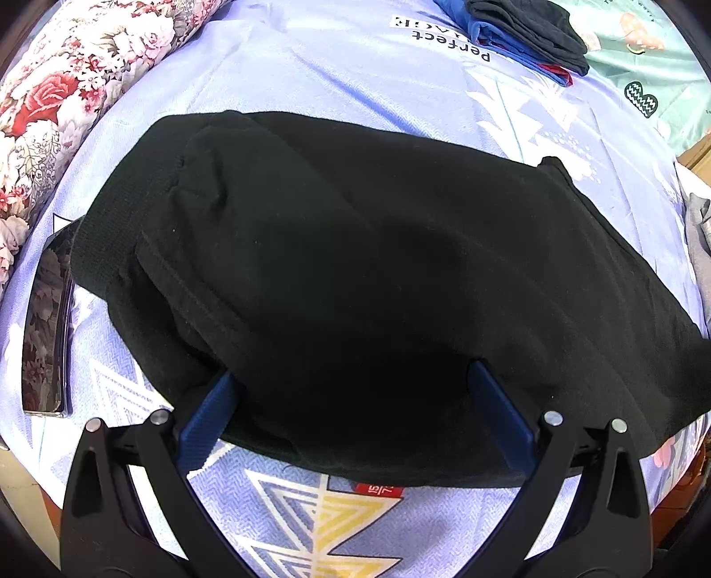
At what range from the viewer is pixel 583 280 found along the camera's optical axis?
13.5 cm

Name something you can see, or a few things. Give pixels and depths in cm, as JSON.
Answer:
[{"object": "black pants", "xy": [338, 249], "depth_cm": 11.2}, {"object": "bed", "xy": [338, 76], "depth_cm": 19.0}]

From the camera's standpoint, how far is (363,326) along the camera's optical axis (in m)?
0.106

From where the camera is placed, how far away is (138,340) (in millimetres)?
88

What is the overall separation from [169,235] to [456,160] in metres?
0.152

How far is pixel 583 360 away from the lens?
0.117m

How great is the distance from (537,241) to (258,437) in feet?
0.579

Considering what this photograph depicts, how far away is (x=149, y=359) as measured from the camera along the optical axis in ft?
0.289

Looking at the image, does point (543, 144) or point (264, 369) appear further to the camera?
point (543, 144)

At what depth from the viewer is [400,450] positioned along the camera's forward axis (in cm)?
9.8

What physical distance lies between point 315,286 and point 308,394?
0.042 metres

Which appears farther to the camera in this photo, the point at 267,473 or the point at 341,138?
the point at 341,138

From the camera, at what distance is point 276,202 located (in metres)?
0.111

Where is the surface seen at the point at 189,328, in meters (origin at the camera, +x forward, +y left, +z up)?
(0.097, 0.068, -0.018)

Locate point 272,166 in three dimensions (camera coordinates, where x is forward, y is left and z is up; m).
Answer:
(0.113, 0.038, 0.053)

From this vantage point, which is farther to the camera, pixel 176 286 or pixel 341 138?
pixel 341 138

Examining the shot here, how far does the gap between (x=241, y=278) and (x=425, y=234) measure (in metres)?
0.081

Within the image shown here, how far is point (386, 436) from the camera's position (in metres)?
0.099
